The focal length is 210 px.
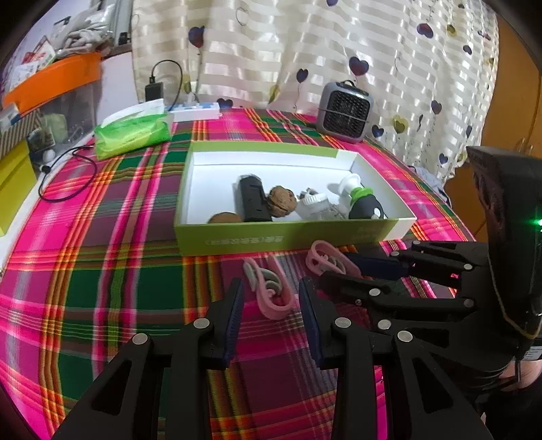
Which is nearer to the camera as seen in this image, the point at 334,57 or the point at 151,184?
the point at 151,184

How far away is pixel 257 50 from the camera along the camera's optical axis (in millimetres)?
376

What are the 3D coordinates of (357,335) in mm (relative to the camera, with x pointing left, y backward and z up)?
(-33, -67, -40)

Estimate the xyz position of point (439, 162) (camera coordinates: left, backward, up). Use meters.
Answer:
(-0.752, -0.670, 0.302)

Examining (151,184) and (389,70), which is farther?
(389,70)

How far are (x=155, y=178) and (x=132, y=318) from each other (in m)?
0.17

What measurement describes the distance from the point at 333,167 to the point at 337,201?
0.263ft

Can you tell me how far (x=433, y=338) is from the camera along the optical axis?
0.226 feet

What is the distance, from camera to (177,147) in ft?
0.94

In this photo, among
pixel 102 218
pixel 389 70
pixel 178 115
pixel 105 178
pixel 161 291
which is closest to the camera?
pixel 161 291

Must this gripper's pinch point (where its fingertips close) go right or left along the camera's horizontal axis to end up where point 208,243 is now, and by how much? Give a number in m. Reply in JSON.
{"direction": "left", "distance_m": 0.046}

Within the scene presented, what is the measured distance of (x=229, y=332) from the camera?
75 mm

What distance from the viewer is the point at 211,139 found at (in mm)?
319

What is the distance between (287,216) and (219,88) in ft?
1.46

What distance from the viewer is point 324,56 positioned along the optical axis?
0.41 metres

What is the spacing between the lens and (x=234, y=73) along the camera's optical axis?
0.41 metres

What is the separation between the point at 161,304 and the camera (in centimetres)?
12.6

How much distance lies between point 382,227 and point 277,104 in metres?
0.49

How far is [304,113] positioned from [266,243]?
0.54 meters

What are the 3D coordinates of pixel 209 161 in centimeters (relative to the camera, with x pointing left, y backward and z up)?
(7.9, -25.0, 8.7)

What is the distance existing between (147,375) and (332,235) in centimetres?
16.4

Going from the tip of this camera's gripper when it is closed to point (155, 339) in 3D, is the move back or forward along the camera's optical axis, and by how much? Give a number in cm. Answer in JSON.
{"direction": "back", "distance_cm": 6.3}

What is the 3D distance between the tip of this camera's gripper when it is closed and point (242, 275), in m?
0.03

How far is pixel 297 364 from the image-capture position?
113 mm

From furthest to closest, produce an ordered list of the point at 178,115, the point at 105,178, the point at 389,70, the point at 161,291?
the point at 389,70 > the point at 178,115 > the point at 105,178 > the point at 161,291

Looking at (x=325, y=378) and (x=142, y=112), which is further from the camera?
(x=142, y=112)

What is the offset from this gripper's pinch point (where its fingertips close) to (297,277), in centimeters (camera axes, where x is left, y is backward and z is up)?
(-2.1, -3.2, -0.3)
